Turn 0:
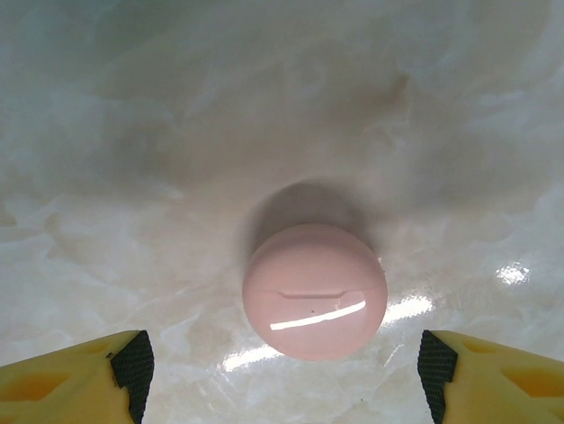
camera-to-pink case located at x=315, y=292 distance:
11.2 cm.
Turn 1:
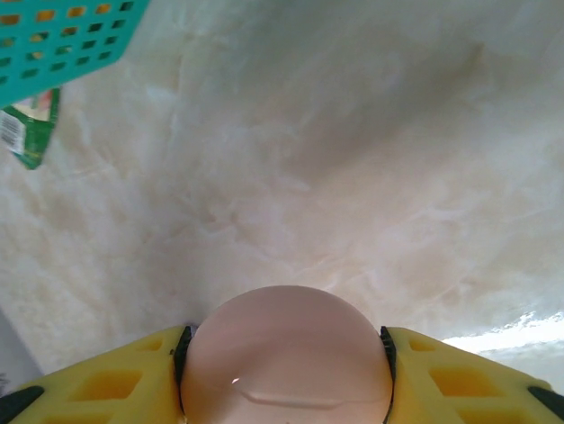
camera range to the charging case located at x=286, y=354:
7.5 cm.
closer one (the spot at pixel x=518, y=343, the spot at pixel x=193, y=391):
The spot at pixel x=193, y=391.
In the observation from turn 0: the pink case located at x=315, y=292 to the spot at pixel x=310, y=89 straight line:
6.5 cm.
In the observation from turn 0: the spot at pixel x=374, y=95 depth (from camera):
11.3 cm.
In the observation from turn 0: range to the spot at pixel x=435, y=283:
13.0 cm.
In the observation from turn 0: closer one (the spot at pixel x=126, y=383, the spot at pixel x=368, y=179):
The spot at pixel x=126, y=383.
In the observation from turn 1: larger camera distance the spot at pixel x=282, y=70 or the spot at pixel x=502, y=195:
The spot at pixel x=282, y=70.
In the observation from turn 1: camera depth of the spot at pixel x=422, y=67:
12.4 cm.
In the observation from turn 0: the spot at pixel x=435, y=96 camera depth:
11.2 cm.
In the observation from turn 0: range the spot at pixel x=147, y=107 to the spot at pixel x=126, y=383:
8.6 cm.
